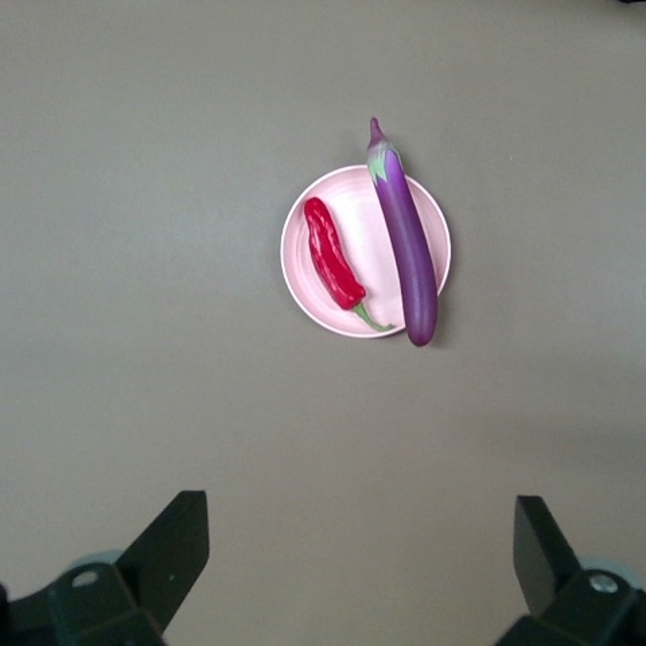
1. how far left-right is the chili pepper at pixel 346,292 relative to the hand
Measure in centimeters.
left: 4 centimeters
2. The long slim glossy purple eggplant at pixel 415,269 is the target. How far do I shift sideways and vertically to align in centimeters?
right: 3 centimeters; up: 9 centimeters
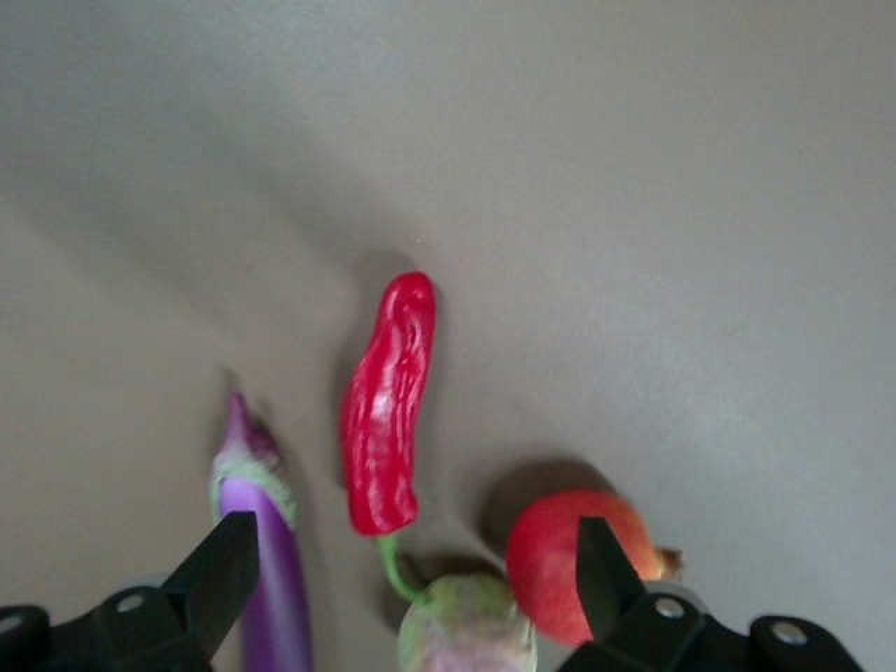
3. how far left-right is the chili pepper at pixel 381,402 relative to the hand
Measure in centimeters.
left: 2 centimeters
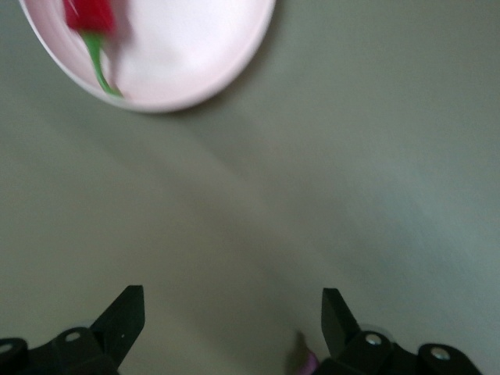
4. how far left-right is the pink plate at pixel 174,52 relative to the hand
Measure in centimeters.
left: 5 centimeters
